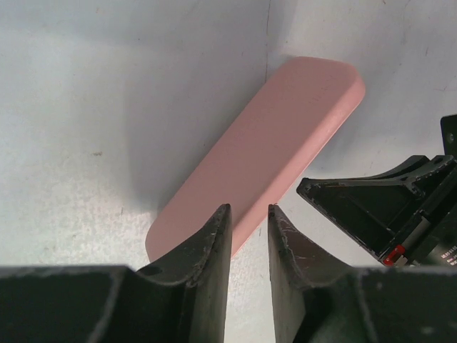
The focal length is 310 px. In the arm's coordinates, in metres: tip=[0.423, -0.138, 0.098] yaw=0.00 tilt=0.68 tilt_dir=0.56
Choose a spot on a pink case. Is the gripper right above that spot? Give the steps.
Pink case: pixel (310, 96)
Going straight down, the gripper lands at: (179, 146)
Error right in the image: about 0.056 m
Error up in the image: about 0.040 m
Image right, in the arm's axes = (cos(yaw), sin(yaw)) = (cos(0.00), sin(0.00)) = (1.000, 0.000)
Image up, in the arm's axes = (-sin(yaw), cos(yaw)) = (0.000, 1.000)
Move = error right * image right + error up * image up = 0.056 * (1.000, 0.000) + 0.040 * (0.000, 1.000) = (0.056, 0.040) m
Target = tip + move = (0.423, -0.138) + (0.056, 0.040) = (0.479, -0.098) m
Length of the move = sqrt(0.056^2 + 0.040^2) = 0.069 m
Lined up (within 0.02 m)? 0.069 >= 0.02, so no
